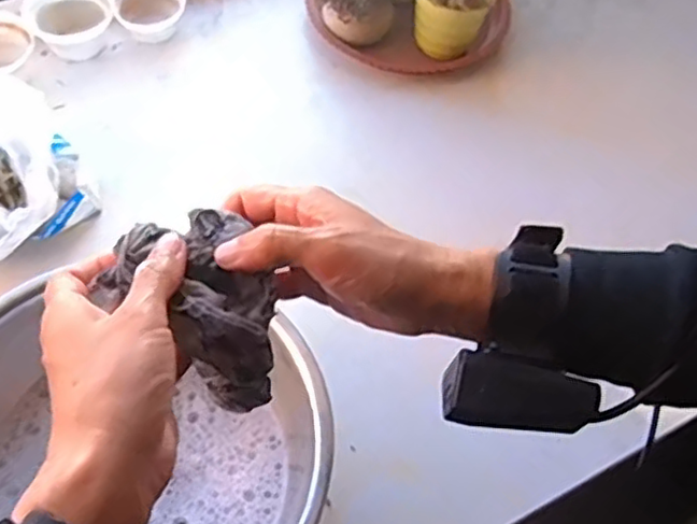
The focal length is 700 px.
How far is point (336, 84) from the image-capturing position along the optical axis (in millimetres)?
814

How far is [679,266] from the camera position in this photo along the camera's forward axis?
33.6cm

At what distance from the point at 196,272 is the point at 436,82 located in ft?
1.790

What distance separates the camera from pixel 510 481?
59.2cm

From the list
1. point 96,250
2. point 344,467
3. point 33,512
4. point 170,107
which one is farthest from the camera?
point 170,107

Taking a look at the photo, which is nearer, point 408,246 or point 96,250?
point 408,246

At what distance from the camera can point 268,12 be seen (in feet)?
2.826

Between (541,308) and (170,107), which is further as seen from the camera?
(170,107)

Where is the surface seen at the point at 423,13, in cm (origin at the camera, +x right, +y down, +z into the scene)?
(8.5, -28.6, 81.4)

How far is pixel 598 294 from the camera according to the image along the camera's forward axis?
0.331m

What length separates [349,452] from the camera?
0.587 m

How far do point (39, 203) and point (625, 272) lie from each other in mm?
489

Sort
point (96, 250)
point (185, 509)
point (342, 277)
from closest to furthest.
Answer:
point (342, 277) → point (185, 509) → point (96, 250)

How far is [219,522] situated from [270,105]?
1.546 ft

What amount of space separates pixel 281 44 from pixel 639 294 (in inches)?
24.46

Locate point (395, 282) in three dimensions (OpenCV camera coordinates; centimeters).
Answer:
(2.1, 1.0, 32.9)

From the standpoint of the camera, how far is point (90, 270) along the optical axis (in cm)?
34.8

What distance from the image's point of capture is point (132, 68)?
0.818 meters

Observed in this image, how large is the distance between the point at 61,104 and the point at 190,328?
553mm

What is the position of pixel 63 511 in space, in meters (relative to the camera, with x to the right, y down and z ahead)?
(-0.102, 0.089, 0.246)

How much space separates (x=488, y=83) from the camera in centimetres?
82.5

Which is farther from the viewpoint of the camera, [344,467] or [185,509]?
[344,467]

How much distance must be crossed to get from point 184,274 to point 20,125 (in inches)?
15.97
